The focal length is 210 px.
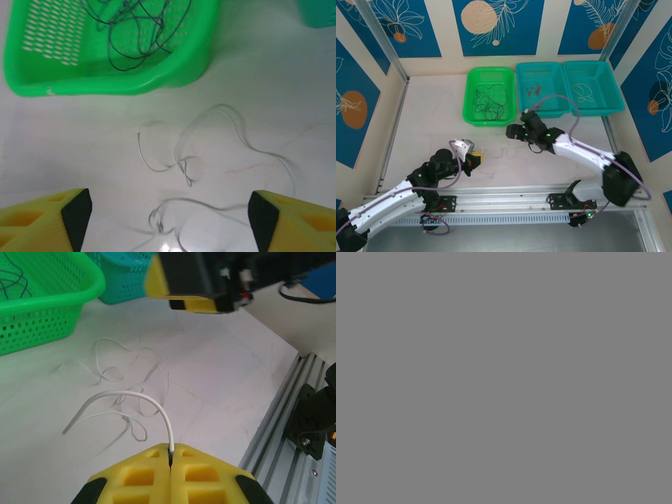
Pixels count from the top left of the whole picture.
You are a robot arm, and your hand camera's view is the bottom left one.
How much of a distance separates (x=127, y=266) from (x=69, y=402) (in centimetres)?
21.7

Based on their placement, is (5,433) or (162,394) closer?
(5,433)

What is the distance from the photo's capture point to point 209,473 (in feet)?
0.23

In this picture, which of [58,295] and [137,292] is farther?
[137,292]

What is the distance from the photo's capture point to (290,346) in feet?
1.98

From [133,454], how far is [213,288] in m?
0.20

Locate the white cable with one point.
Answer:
(132,394)

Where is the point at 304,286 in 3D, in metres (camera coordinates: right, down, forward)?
(0.392, -0.261, 0.588)

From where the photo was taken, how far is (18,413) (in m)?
0.22

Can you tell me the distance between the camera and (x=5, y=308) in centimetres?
18.2

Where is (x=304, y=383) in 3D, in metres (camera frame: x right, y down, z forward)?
(0.333, 0.014, 0.500)

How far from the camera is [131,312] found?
412 mm

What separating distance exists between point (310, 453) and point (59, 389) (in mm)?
405

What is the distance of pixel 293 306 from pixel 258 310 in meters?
0.10

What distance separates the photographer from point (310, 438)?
36.4cm

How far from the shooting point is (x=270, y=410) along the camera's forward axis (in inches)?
15.25

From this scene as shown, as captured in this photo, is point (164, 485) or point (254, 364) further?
point (254, 364)

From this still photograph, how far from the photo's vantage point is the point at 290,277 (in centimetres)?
18.2
